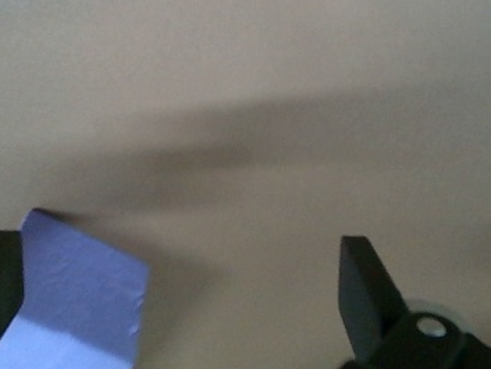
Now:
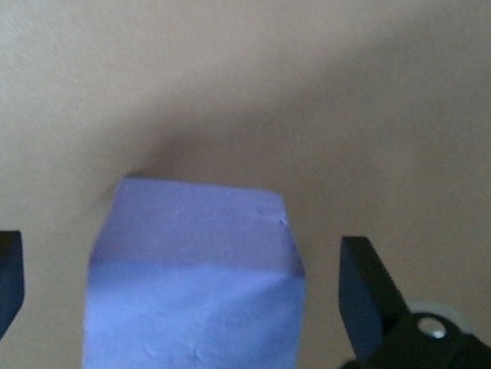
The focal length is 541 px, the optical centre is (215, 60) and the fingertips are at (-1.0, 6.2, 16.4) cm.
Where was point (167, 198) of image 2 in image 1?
[59, 246]
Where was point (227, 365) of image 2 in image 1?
out of view
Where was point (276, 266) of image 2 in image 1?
[115, 347]
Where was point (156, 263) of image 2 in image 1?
[30, 319]
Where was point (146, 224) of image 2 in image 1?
[34, 273]
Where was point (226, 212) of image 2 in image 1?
[98, 276]
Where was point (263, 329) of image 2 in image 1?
out of view
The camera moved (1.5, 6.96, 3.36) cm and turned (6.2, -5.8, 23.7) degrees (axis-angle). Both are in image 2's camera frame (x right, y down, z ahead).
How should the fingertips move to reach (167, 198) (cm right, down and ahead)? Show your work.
In image 1: (59, 246)
Lens distortion: small
Corrected for the turn = (59, 246) rotated by (-6.2, 5.8, -23.7) degrees = (211, 347)
Shift in y = 347 − 198 = 149 px
Pixels from centre = 347 − 60 = 287 px
Depth = (focal length × move down − pixels from centre × move ahead) ÷ shift = (541 × 6.96 − 287 × 3.36) ÷ 149 = (3765.36 − 964.32) ÷ 149 = 2801.04 ÷ 149 = 18.8 cm
Right of the camera = (x − centre x) × depth ÷ focal length = (167 − 215) × 18.8 ÷ 541 = -1.7 cm
Down from the camera = (y − centre y) × depth ÷ focal length = (198 − 60) × 18.8 ÷ 541 = 4.8 cm
Offset = (right, down, depth) − fingertips = (-1.7, 4.8, 18.8) − (-1.0, 6.2, 16.4) = (-0.7, -1.4, 2.4) cm
Between the fingers? no
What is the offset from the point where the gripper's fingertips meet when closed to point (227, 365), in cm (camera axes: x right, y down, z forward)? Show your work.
In image 1: out of view, so can't triangulate
Depth ≈ 14.7 cm
Right of the camera = (x − centre x) × depth ÷ focal length = (227 − 215) × 14.7 ÷ 541 = 0.3 cm
Down from the camera = (y − centre y) × depth ÷ focal length = (365 − 60) × 14.7 ÷ 541 = 8.3 cm
Offset = (right, down, depth) − fingertips = (0.3, 8.3, 14.7) − (-1.0, 6.2, 16.4) = (1.3, 2.1, -1.7) cm
Between the fingers? no
